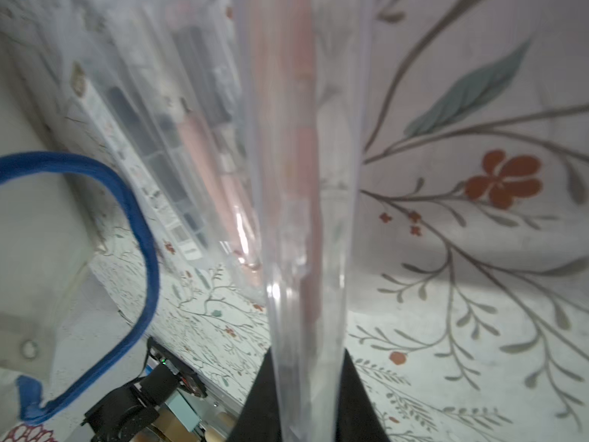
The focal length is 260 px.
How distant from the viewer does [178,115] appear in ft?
0.358

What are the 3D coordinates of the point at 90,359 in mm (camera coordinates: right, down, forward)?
(-553, 351, 727)

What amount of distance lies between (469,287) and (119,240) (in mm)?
377

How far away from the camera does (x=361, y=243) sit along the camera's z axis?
0.103 m

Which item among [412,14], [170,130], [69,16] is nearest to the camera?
[412,14]

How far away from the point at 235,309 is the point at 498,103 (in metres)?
0.210

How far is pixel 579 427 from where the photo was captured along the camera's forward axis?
85 millimetres

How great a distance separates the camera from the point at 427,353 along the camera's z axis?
0.111 meters

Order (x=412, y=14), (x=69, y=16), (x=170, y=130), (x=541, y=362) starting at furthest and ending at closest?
(x=69, y=16) → (x=170, y=130) → (x=541, y=362) → (x=412, y=14)

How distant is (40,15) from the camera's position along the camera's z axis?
0.545ft

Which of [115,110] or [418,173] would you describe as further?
[115,110]

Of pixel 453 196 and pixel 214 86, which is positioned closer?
pixel 453 196

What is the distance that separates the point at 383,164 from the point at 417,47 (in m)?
0.030

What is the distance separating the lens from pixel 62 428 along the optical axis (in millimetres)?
692

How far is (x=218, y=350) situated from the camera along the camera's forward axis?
319 millimetres

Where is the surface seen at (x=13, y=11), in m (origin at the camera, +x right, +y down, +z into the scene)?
(-0.196, -0.136, 0.188)

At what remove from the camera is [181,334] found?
0.405 m

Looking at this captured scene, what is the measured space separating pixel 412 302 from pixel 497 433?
0.073m

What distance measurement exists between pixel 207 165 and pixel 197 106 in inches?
0.92

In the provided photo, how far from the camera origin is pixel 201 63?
0.092m

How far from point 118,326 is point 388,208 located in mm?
923

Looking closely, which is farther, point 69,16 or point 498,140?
point 69,16

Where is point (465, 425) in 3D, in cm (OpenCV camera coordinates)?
(8.4, 9.3, 12.0)
